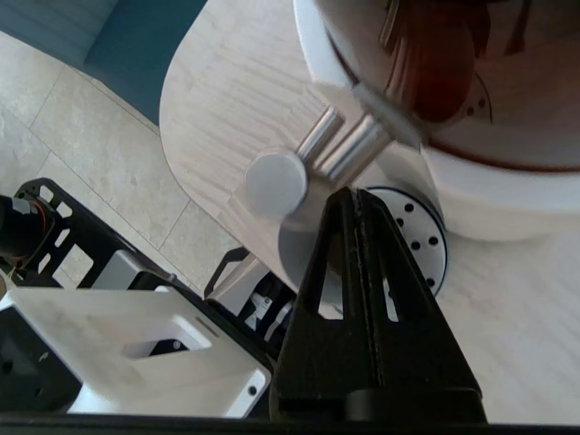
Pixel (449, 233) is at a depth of 33.4 centimetres.
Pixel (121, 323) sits 37.9 centimetres from the camera.
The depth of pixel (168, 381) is 33.6 centimetres.
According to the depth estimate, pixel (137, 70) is 99.6 centimetres from the camera.
